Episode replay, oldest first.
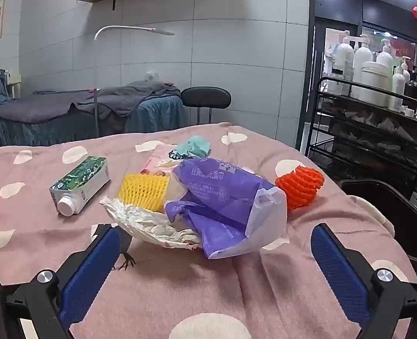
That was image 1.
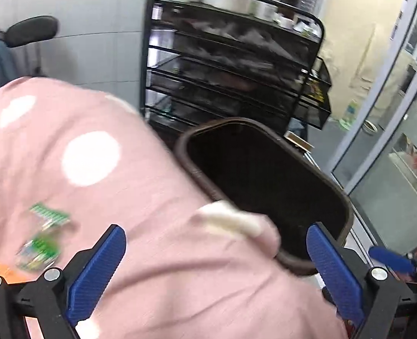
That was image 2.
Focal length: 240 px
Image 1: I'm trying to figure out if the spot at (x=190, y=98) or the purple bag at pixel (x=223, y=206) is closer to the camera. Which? the purple bag at pixel (x=223, y=206)
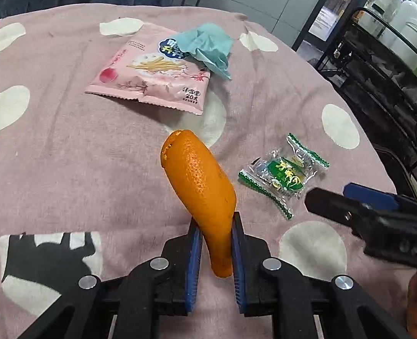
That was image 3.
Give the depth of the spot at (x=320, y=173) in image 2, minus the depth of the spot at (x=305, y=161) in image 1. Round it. -7 cm
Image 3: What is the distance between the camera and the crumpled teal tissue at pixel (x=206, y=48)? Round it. ~22 cm
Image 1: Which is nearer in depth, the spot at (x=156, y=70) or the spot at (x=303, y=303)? the spot at (x=303, y=303)
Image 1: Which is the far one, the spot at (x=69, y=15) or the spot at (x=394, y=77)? the spot at (x=69, y=15)
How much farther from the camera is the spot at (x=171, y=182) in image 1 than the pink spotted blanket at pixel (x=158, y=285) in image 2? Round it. 14 cm
